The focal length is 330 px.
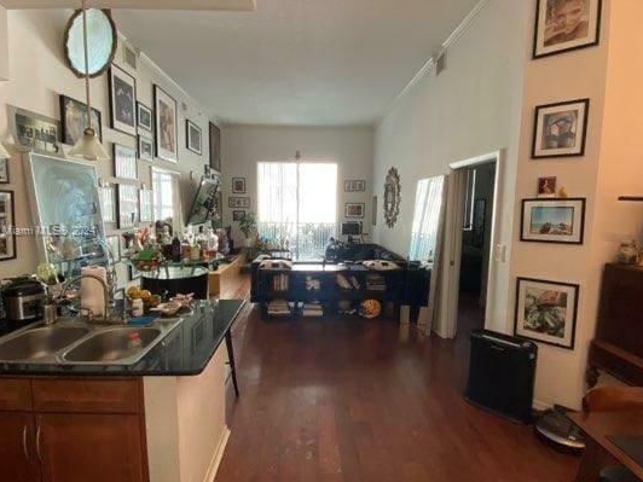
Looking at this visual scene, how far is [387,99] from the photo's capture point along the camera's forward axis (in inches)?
221

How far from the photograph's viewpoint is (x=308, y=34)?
339 centimetres

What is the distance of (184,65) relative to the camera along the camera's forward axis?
419cm

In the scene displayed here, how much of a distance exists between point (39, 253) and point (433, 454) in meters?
2.97

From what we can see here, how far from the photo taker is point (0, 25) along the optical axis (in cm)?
194

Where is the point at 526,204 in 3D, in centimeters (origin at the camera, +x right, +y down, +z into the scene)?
(152, -27, 248)

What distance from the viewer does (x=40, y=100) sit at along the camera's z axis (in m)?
2.34

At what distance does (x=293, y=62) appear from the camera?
4.08 meters

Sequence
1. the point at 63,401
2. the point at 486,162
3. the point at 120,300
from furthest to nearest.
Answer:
1. the point at 486,162
2. the point at 120,300
3. the point at 63,401

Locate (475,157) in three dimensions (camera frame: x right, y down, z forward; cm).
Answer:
(143, -78, 309)

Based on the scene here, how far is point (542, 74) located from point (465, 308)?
144 inches

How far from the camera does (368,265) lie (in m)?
4.52

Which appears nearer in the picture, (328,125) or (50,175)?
(50,175)

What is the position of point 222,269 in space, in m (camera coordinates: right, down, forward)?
(-1.68, 0.48, 5.61)

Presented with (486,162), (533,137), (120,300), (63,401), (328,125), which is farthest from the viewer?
(328,125)

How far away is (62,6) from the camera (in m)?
1.97

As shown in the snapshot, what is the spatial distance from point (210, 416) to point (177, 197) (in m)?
3.88

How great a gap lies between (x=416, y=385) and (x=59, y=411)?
2536mm

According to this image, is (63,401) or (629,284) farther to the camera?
(629,284)

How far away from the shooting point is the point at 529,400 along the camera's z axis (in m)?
2.43

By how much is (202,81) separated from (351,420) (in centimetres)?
477

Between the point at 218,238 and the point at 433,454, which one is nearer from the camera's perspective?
the point at 433,454

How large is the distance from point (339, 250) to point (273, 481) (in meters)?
4.96
